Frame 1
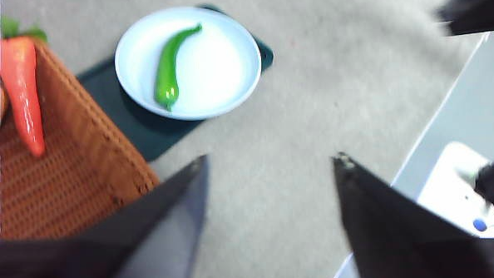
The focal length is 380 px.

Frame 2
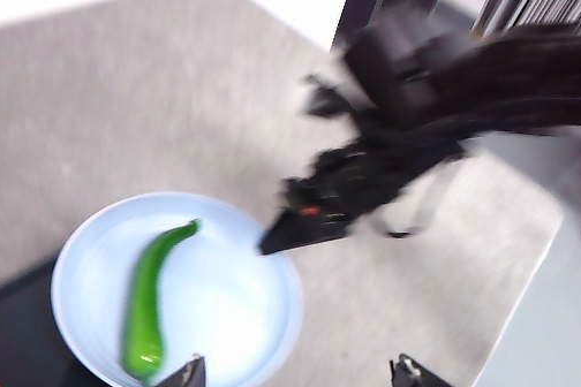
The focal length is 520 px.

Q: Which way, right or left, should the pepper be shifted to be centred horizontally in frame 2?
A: right
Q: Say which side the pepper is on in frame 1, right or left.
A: left
